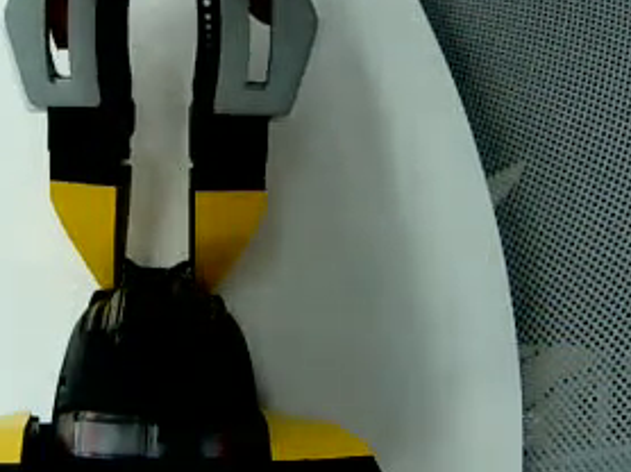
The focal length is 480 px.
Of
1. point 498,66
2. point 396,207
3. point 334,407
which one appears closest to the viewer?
point 334,407

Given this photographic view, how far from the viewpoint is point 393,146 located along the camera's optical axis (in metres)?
0.22

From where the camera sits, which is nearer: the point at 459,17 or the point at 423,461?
the point at 423,461

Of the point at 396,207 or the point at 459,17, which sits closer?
the point at 396,207

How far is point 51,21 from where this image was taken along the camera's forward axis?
10.8 centimetres

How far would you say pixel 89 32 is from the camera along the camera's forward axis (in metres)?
0.11

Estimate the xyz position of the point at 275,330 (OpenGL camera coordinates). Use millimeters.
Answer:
(-14, -36, -181)

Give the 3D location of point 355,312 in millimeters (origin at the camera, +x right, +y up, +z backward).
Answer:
(17, -30, -192)

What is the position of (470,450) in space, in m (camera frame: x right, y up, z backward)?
(0.073, -0.092, -0.189)

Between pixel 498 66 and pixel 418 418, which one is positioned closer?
pixel 418 418

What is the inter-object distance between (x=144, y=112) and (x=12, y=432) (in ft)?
0.48

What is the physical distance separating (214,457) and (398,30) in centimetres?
23.2

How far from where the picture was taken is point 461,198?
222 millimetres

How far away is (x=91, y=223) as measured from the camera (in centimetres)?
14.0

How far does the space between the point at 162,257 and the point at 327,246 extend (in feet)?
0.22

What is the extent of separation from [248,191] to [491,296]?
12.9 centimetres

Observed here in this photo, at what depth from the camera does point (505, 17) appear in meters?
0.26

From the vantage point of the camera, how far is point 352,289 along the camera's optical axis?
0.638ft

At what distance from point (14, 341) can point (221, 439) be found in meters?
0.11

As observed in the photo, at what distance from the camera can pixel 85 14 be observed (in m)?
0.11

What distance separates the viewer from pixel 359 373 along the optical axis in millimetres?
185

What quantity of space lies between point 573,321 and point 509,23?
0.17 meters

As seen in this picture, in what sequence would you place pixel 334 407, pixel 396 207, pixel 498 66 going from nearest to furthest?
pixel 334 407
pixel 396 207
pixel 498 66
